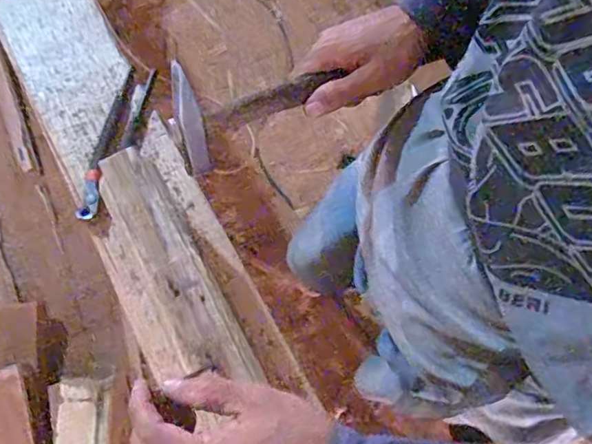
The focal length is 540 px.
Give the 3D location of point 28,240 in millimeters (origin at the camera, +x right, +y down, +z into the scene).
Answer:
(-654, 46, 1289)

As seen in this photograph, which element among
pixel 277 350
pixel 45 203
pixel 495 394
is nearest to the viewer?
pixel 495 394

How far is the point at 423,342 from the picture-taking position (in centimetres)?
47.1

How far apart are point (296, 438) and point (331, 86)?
0.277m

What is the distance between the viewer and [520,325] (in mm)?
365

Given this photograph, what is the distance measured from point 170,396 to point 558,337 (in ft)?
0.795

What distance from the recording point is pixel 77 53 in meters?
0.741

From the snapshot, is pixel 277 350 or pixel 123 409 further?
pixel 123 409

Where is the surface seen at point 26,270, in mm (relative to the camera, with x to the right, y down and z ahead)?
(-636, 114, 1247)

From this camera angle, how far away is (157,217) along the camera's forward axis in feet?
1.680

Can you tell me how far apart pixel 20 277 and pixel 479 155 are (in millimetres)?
1182

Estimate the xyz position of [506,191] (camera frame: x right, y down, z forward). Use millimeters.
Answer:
(130, -19, 343)

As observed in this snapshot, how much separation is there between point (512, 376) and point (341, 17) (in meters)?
1.631

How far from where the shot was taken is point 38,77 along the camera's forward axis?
722 millimetres

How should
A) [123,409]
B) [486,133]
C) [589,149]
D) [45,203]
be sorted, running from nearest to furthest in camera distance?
[589,149], [486,133], [123,409], [45,203]

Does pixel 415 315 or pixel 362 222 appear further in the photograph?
pixel 362 222

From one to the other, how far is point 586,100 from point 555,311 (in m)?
0.133

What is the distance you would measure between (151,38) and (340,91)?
1.448 m

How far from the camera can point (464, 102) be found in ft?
1.205

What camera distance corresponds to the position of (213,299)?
1.589 ft

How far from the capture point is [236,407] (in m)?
0.324

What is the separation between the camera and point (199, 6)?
180.8 centimetres
